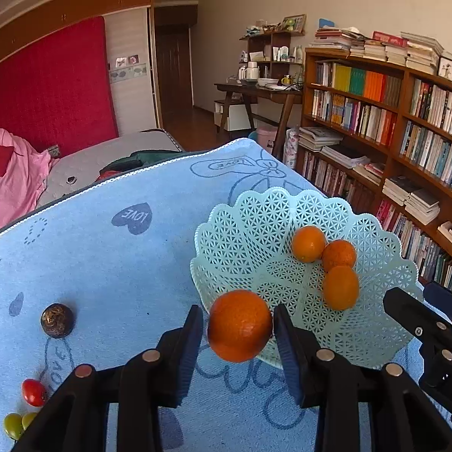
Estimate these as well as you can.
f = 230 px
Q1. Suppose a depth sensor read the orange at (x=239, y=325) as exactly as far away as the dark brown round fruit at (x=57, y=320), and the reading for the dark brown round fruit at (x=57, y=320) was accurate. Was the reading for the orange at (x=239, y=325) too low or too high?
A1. Too high.

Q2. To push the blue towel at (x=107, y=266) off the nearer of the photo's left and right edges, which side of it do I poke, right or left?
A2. Right.

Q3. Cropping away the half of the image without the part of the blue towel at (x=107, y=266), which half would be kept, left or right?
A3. Left.

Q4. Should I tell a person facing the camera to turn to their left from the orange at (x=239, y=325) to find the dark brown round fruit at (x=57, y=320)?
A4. No.

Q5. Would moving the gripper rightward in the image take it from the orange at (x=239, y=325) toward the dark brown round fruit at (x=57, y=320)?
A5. No.

